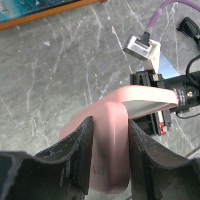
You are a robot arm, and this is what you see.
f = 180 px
When you look at this picture and think about how far things are from the camera, which would you say is nearer, the spot at pixel column 193, row 115 or the case near column 109, row 139? Answer in JSON.
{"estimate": "case near column 109, row 139"}
What's the front-to-back distance from the spot at pixel column 8, row 59 to the spot at pixel column 125, row 74, relative to the camera, in m? No need to be exact. Answer in JSON.
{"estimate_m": 0.08}
I want the one farther from the camera, the spot at pixel column 101, row 26 or the spot at pixel column 182, row 82. Answer in JSON.
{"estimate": "spot at pixel column 101, row 26"}
Compared with the spot at pixel column 136, row 18, is the spot at pixel column 149, row 49 closer to the camera? Answer in JSON.
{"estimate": true}
